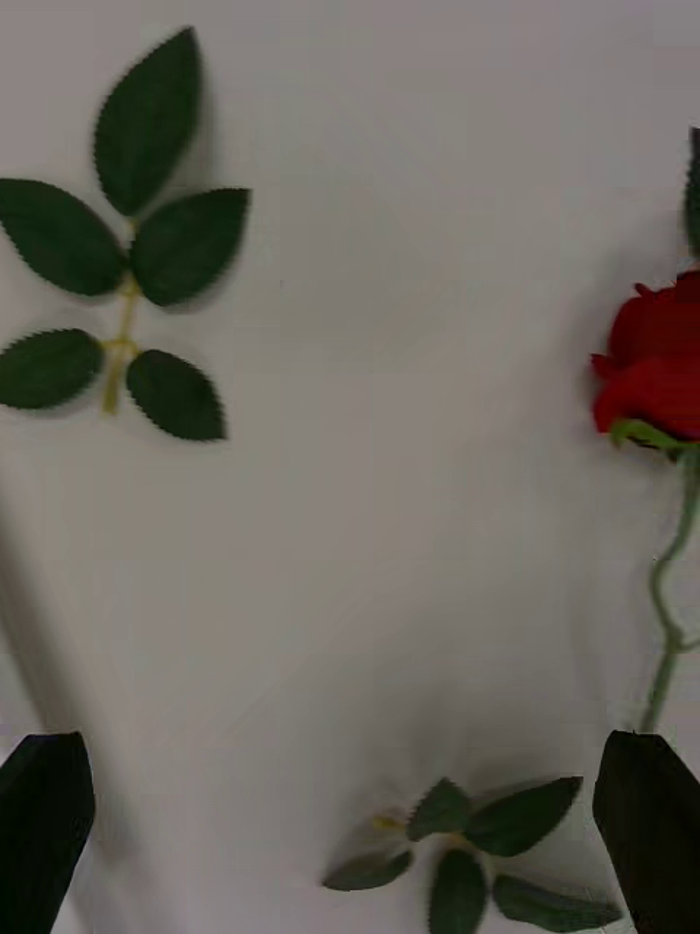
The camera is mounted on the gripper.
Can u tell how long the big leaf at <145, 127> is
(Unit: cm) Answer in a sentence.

Lengthwise, the big leaf at <145, 127> comes in at around 7.1 cm.

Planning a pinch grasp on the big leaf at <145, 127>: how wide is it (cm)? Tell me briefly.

The big leaf at <145, 127> measures 3.4 cm across.

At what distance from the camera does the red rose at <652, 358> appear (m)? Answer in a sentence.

The distance between the lens and the red rose at <652, 358> is 0.209 m.

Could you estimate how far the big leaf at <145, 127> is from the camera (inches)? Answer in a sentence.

The distance from the camera to the big leaf at <145, 127> is 8.6 in.

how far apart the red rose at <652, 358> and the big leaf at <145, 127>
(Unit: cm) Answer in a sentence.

The vector from the red rose at <652, 358> to the big leaf at <145, 127> has a length of 21.1 cm.

